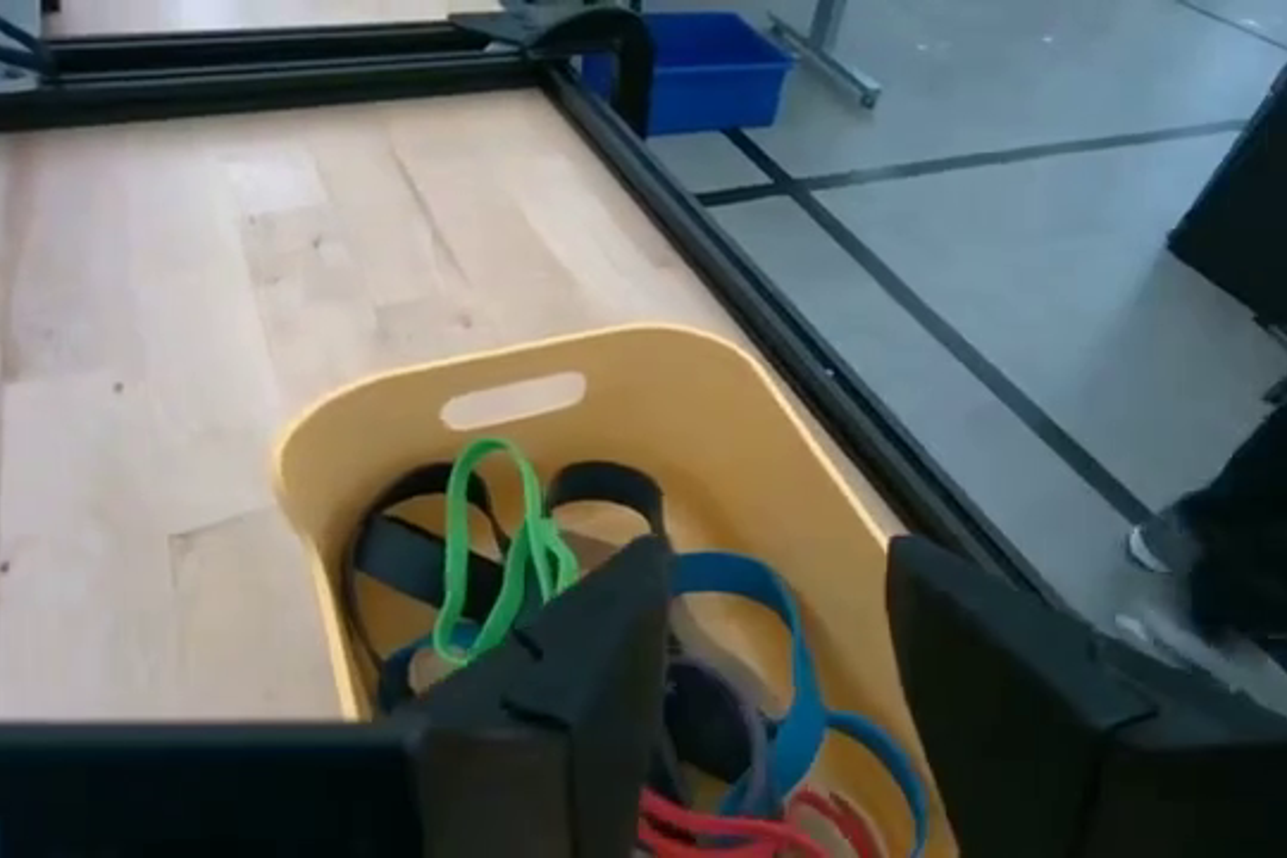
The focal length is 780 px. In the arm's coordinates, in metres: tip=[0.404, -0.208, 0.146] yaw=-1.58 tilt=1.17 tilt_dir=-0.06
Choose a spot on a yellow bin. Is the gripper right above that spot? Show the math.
Yellow bin: at (661, 401)
Spot straight below the gripper: (697, 802)
Offset right in the picture ≈ -0.013 m
Offset up in the picture ≈ 0.133 m
Picture right, in the arm's axes = (cos(yaw), sin(yaw)) = (cos(-1.58), sin(-1.58)) = (-0.009, -1.000)
Picture up, in the arm's axes = (-sin(yaw), cos(yaw)) = (1.000, -0.009)
Move = offset right × picture right + offset up × picture up = -0.013 × (-0.009, -1.000) + 0.133 × (1.000, -0.009) = (0.133, 0.012) m
New position = tip + move = (0.404, -0.208) + (0.133, 0.012) = (0.537, -0.196) m
Length of the move = √(0.133² + 0.012²) = 0.134 m
Lined up (within 0.02 m)? 0.134 ≥ 0.02, so no
